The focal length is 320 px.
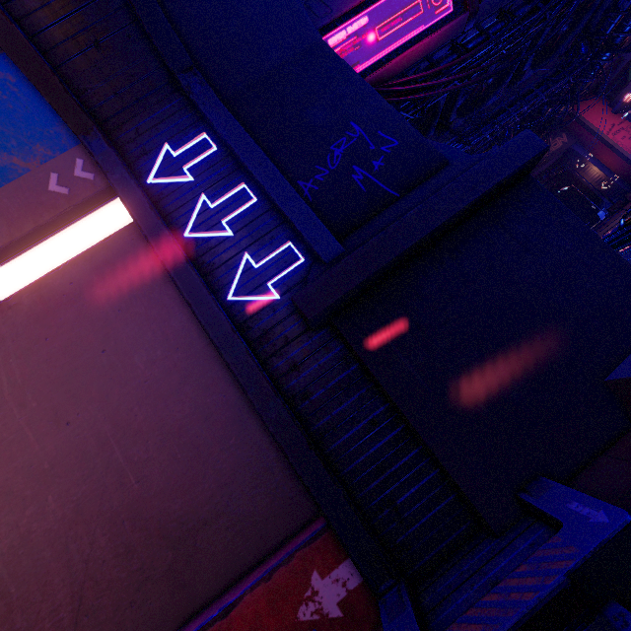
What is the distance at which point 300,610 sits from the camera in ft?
13.2

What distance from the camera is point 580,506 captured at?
10.1 feet

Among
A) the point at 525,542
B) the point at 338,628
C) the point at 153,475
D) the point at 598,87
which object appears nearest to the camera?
the point at 525,542

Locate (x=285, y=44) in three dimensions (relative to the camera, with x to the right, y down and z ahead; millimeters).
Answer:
(-605, -5442, 6344)

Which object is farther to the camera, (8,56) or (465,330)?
(8,56)

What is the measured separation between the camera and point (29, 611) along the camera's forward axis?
450 centimetres

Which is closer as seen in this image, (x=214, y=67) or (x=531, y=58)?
(x=214, y=67)

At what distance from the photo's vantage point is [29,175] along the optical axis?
5.92 meters

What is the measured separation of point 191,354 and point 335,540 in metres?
3.63

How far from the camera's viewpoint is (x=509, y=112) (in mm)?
21281

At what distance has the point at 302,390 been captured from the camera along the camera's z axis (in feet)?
15.5

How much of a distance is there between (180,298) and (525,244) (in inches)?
227

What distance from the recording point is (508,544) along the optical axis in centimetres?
360

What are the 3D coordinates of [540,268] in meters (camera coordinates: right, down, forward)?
(3.24, -0.67, 4.54)

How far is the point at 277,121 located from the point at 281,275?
3.17 meters

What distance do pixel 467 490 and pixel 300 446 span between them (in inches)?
86.0

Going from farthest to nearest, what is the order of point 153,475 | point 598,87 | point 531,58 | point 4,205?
point 598,87, point 531,58, point 4,205, point 153,475

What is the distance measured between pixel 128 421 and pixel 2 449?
2028mm

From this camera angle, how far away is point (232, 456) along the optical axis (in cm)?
508

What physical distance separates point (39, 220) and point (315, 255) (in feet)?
17.7

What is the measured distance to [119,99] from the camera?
19.5 ft

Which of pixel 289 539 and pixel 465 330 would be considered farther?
pixel 289 539

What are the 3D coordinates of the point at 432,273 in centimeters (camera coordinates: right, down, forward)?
(172, -62, 464)
